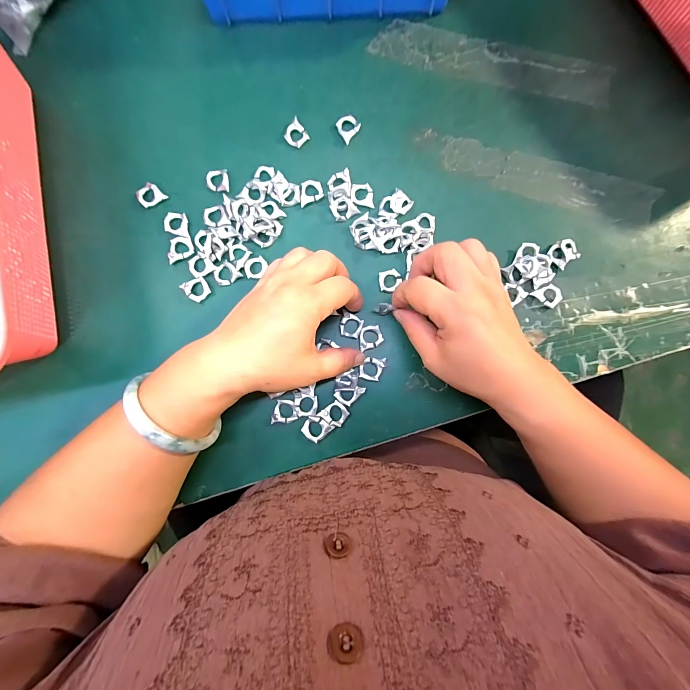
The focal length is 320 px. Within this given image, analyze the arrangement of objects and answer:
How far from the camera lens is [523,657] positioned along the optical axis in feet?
0.407

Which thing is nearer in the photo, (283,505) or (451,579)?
(451,579)

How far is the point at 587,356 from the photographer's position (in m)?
0.284

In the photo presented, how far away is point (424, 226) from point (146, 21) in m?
0.324

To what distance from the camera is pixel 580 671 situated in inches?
4.76

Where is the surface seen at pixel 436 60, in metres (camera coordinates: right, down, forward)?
(0.087, -0.268, 0.302)

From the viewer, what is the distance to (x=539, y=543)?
0.161 m

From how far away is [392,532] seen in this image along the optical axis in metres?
0.168

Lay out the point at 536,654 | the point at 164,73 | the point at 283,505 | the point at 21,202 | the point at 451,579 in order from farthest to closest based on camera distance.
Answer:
the point at 164,73
the point at 21,202
the point at 283,505
the point at 451,579
the point at 536,654

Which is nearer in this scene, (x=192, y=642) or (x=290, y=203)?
(x=192, y=642)

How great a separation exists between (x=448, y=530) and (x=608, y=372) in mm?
228

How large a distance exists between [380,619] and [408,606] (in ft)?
0.045

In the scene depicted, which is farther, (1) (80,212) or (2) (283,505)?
(1) (80,212)

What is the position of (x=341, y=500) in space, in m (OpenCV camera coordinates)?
(-0.002, 0.092, 0.189)

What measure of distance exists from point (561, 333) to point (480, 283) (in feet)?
0.416

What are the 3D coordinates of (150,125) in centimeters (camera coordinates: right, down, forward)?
(-17.7, -20.0, 29.2)

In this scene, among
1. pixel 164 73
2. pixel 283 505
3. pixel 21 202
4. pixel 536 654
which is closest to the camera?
pixel 536 654

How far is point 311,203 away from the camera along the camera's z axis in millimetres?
286

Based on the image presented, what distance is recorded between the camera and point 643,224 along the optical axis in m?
0.293

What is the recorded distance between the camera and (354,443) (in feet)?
0.890

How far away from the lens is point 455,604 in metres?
0.140

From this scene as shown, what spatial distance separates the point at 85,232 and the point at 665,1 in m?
0.547

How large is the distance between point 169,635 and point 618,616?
0.185 m
